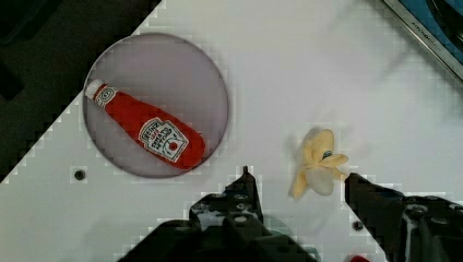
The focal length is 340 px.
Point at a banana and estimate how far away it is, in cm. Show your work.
Position in the image: (317, 164)
Opposite edges: (317, 191), (332, 133)
Size in pixels = sqrt((332 - 317)^2 + (191 - 133)^2) = 60 px
True size ≈ 10.4 cm
Depth = focal length * true size / size in pixels = 340 * 10.4 / 60 = 58.9 cm
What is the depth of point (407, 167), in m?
0.60
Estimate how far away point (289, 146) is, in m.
0.59
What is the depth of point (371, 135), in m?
0.59
